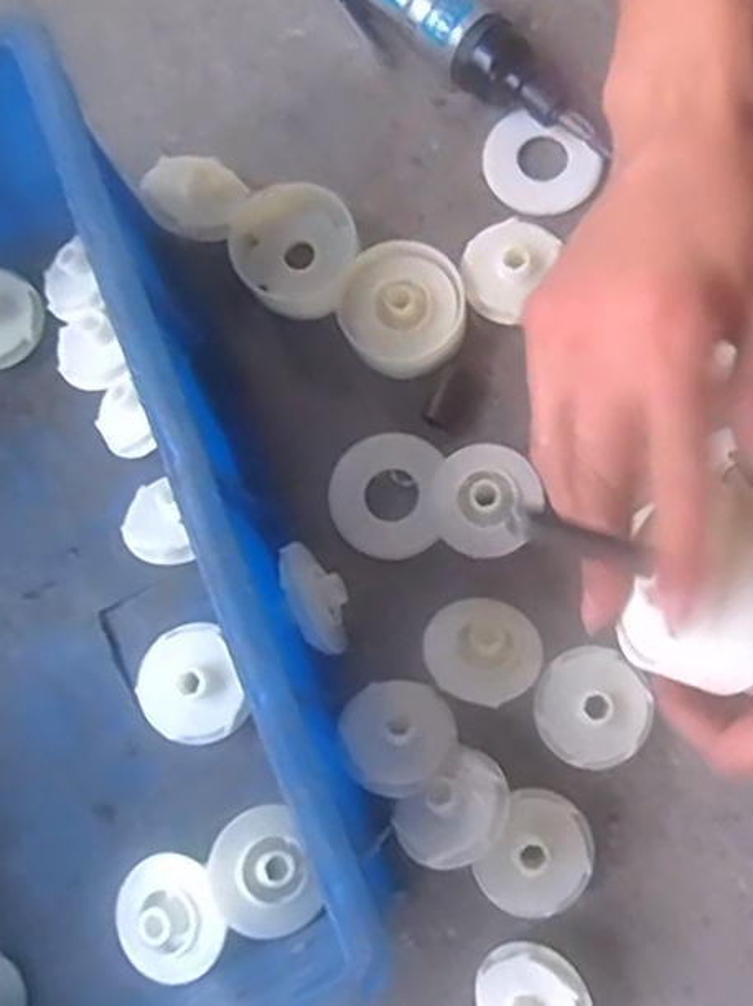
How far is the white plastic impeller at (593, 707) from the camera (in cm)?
46.1
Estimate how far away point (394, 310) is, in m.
0.486
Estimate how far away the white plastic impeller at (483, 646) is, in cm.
46.3
